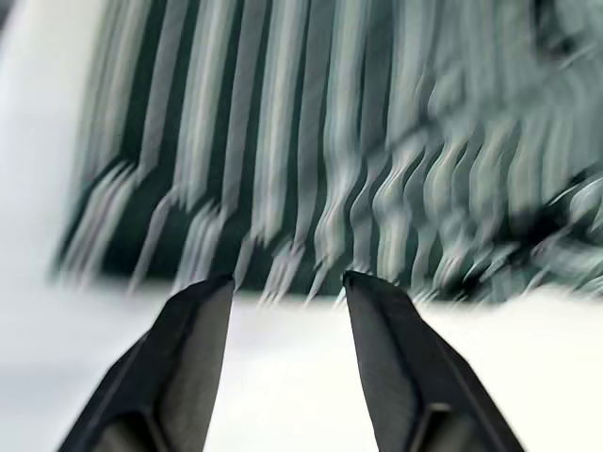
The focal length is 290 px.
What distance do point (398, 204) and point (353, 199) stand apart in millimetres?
30

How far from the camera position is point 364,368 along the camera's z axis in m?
0.078

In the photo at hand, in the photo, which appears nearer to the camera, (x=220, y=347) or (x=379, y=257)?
(x=220, y=347)

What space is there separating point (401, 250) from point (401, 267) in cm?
1.0

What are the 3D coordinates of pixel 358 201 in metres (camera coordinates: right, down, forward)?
(0.033, -0.025, 0.156)

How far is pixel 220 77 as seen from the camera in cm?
13.1

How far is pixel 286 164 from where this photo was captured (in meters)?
0.143

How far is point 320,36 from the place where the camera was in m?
0.146

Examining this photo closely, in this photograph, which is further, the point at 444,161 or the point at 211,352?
the point at 444,161

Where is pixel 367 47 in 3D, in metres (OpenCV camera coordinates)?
(0.037, -0.108, 0.153)

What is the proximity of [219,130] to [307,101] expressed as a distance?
0.157ft

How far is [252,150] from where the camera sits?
137mm

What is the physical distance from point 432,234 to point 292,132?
0.352 feet

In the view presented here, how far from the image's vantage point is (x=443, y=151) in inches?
6.90

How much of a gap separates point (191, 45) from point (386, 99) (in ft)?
0.333

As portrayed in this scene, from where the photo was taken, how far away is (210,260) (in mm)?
128

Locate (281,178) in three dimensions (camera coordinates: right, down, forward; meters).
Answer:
(-0.009, -0.035, 0.142)

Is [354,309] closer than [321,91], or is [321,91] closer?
[354,309]

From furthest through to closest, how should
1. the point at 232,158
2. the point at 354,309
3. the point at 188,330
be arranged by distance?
the point at 232,158 → the point at 354,309 → the point at 188,330

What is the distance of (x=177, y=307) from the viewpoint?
0.232 feet

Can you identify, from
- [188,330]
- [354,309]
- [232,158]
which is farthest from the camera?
[232,158]

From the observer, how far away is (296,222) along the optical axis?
0.144m

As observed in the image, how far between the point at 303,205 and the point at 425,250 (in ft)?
0.288
